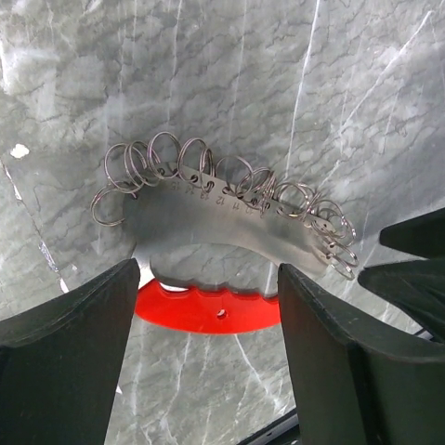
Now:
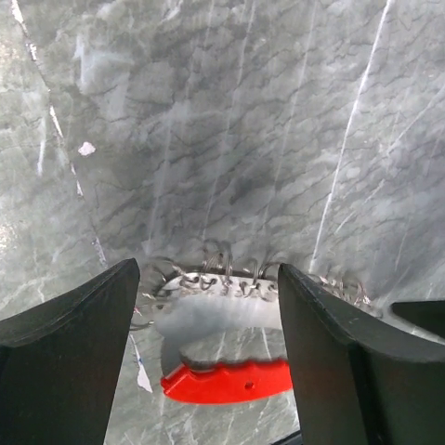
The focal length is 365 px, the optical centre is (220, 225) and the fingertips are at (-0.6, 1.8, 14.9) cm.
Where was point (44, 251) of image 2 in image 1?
out of view
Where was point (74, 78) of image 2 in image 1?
out of view
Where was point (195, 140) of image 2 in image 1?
[135, 134]
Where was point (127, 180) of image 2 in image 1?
[68, 180]
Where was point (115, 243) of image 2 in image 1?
[63, 246]
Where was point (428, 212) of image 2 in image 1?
[389, 189]
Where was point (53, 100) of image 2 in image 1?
out of view
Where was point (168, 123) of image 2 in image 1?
[104, 118]
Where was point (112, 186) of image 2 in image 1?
[53, 187]
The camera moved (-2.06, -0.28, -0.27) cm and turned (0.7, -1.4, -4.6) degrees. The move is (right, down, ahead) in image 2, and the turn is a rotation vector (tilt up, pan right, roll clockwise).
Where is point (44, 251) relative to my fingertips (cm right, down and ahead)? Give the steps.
In image 1: out of view, so can't triangulate
Depth by eye ≈ 17.0 cm
Right of the camera = (x − centre x) × depth ÷ focal length = (44 − 220) × 17.0 ÷ 365 = -8.2 cm
Down from the camera = (y − centre y) × depth ÷ focal length = (251 − 225) × 17.0 ÷ 365 = 1.2 cm
Offset = (right, down, depth) − fingertips = (-8.2, 1.2, 17.0) − (-0.6, 1.8, 14.9) = (-7.6, -0.6, 2.1) cm
Would the fingertips close on that exact spot? no
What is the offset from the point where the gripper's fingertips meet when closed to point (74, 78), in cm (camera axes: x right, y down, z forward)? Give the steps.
In image 1: out of view, so can't triangulate
Depth by eye ≈ 15.0 cm
Right of the camera = (x − centre x) × depth ÷ focal length = (74 − 220) × 15.0 ÷ 365 = -6.0 cm
Down from the camera = (y − centre y) × depth ÷ focal length = (78 − 225) × 15.0 ÷ 365 = -6.0 cm
Offset = (right, down, depth) − fingertips = (-6.0, -6.0, 15.0) − (-0.6, 1.8, 14.9) = (-5.4, -7.8, 0.1) cm
Would the fingertips close on that exact spot? no
